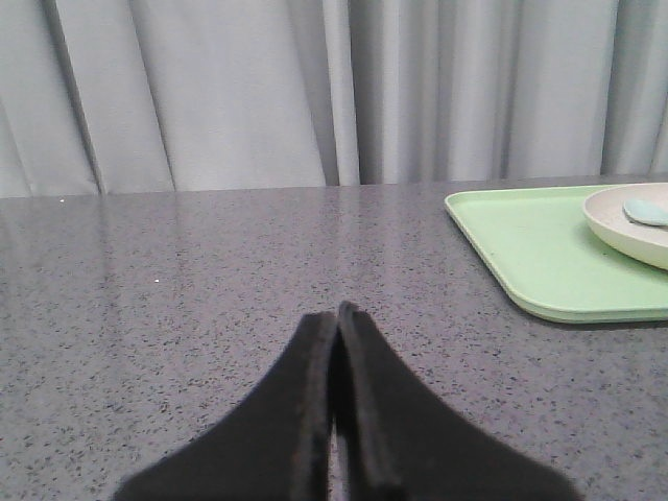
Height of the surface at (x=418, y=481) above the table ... 120 millimeters
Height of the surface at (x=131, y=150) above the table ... 58 millimeters
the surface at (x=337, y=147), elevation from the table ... 48 millimeters
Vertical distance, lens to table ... 166 millimeters
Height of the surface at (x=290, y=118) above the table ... 88 millimeters
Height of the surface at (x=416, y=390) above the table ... 114 millimeters
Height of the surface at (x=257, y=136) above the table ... 67 millimeters
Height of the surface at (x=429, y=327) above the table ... 0 millimeters
